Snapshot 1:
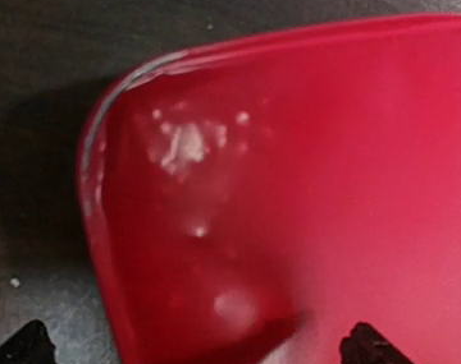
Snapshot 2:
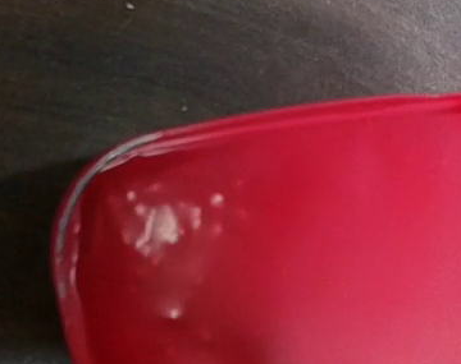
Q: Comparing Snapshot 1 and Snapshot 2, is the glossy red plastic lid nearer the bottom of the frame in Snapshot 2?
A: yes
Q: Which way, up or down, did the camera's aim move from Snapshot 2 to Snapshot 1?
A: down
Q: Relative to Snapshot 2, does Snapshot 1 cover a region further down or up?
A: down
